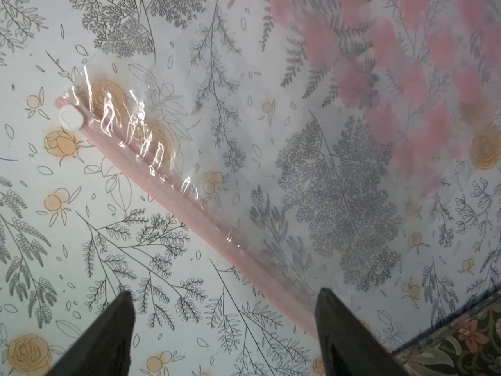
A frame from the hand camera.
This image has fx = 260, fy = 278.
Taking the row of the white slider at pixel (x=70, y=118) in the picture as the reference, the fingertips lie below it.
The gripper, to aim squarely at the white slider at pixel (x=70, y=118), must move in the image up.
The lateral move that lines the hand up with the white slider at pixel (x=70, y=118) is 9.9cm to the left.
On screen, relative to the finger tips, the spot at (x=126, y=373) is lower.
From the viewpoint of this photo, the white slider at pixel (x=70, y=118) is 16.9cm away.
